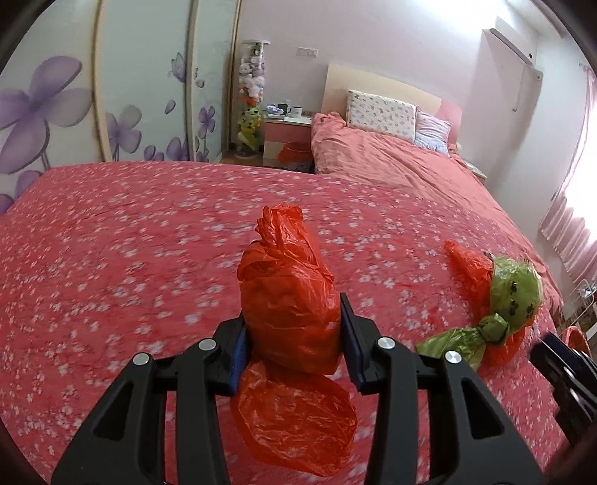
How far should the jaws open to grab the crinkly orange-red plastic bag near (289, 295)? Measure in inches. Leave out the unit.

1.7

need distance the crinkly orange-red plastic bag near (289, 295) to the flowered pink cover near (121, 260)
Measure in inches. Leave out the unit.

8.1

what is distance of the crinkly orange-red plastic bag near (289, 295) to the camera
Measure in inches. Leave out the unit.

3.6

